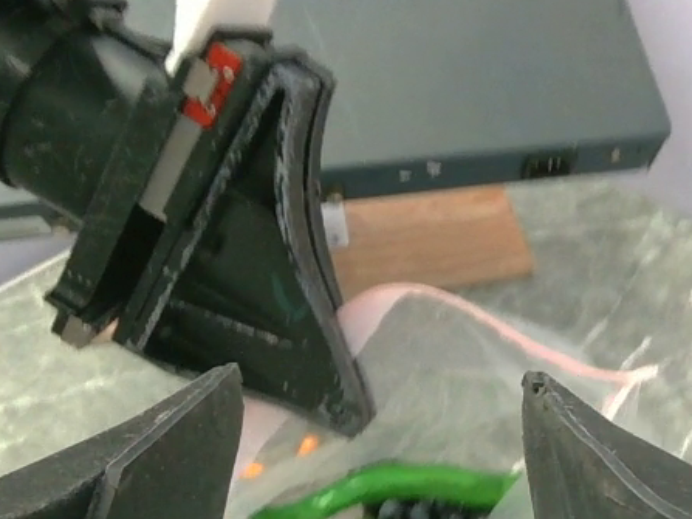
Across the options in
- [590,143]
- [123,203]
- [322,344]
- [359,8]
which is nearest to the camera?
[123,203]

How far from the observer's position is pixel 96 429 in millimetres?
568

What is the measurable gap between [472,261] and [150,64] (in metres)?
0.471

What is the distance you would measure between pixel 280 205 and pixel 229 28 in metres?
0.049

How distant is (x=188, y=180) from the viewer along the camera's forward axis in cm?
18.6

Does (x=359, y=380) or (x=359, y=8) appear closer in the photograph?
(x=359, y=380)

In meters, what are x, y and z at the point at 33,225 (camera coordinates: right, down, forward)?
(-0.181, -0.019, 0.408)

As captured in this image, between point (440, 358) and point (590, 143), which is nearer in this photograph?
point (440, 358)

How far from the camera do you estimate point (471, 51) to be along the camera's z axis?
417 mm

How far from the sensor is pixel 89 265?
19.2 cm

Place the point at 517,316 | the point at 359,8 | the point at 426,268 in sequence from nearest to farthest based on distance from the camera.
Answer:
1. the point at 359,8
2. the point at 517,316
3. the point at 426,268

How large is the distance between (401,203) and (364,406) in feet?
1.640

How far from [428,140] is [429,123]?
0.039 feet

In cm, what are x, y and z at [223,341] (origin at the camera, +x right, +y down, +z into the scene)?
(-3.9, 2.7, 21.9)

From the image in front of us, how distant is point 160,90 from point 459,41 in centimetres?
28.7

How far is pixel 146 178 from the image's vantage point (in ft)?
0.605

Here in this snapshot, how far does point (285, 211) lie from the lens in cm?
20.0

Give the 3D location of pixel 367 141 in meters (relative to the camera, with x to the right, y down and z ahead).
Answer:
(0.013, -0.067, 0.392)

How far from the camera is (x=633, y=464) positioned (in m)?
0.086

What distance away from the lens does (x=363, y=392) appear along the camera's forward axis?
0.758ft

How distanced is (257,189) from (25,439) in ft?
1.563

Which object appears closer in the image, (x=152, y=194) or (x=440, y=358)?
(x=152, y=194)

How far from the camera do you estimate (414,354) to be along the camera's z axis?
234 millimetres
